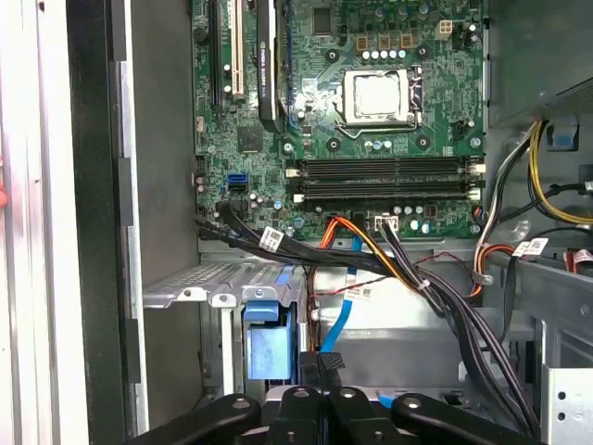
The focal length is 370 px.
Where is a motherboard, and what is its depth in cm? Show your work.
Location: (338, 107)
Edge pixels: (195, 120), (482, 120)
Size in the image = 482 - 195 = 287 px
Real size ≈ 24.5 cm
Depth = focal length · real size / size in the image = 370 · 24.5 / 287 = 31.6 cm
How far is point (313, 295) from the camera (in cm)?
26.8
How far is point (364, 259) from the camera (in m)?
0.271
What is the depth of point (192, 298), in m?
0.184
